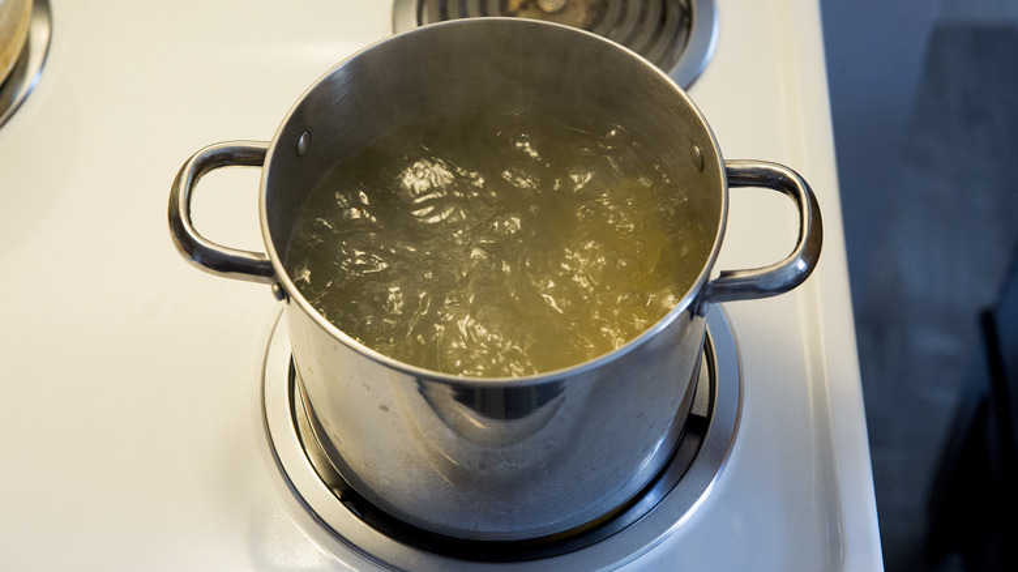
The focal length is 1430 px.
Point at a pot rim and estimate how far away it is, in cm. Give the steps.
Location: (501, 380)
Edge pixels: (262, 227), (724, 227)
Size in pixels = 724 - 262 = 462 px
Real size ≈ 22.4 cm
Distance from the camera = focal length · real size / size in pixels = 1430 · 22.4 / 462 = 69.3 cm
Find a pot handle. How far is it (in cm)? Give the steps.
Location: (803, 244)
Edge pixels: (760, 297), (787, 167)
Size in pixels = √((787 - 760)² + (297 - 167)²) = 133 px
Real size ≈ 6.8 cm
Distance from the camera = focal length · real size / size in pixels = 1430 · 6.8 / 133 = 73.1 cm
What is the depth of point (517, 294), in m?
0.829
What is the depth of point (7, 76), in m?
0.941
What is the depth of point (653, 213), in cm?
86.2
